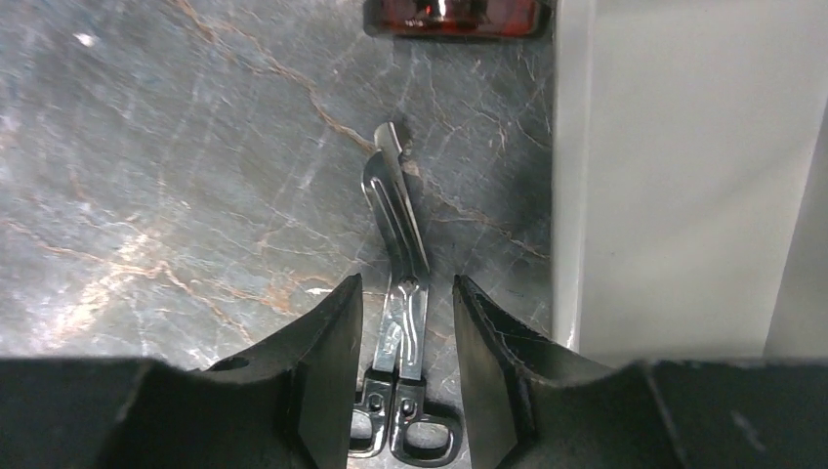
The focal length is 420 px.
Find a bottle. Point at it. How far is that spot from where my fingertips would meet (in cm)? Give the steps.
Where the fingertips would meet: pixel (407, 283), depth ~ 15.0 cm
Bottle: pixel (464, 24), depth ~ 8.8 cm
Forward = object depth - fingertip depth = 8.8 - 15.0 = -6.2 cm
Right of the fingertips ~ 1.2 cm
Down from the fingertips ~ -6.1 cm
Total distance = sqrt(forward**2 + right**2 + down**2) = sqrt((-6.2)**2 + 1.2**2 + (-6.1)**2) = 8.8 cm
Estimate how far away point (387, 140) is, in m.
0.14
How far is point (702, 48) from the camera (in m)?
0.12
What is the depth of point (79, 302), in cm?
17.0
